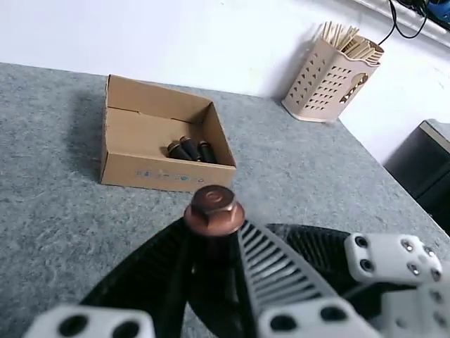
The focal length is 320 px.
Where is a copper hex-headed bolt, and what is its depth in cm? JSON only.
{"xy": [214, 214], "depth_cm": 11.6}
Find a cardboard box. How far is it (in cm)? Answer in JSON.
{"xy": [145, 116], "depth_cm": 44.7}
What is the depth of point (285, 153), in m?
0.524
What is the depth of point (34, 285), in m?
0.251
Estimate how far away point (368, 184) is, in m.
0.559
